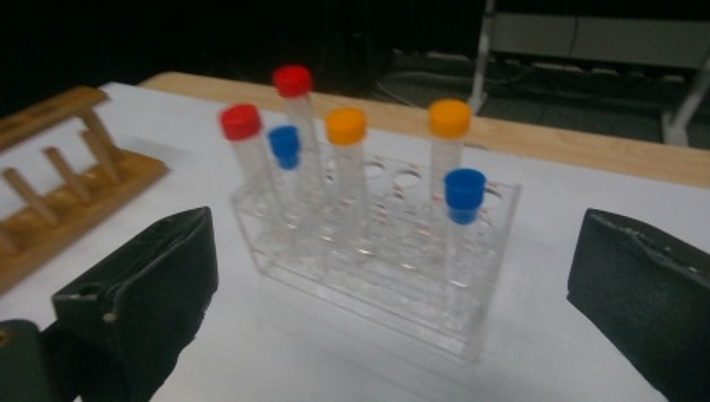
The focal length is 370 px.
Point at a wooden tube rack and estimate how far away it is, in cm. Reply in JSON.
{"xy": [62, 213], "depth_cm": 31.0}
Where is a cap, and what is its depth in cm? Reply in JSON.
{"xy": [449, 111], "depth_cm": 17.8}
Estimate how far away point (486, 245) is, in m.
0.178
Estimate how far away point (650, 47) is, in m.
1.302
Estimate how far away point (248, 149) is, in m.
0.190
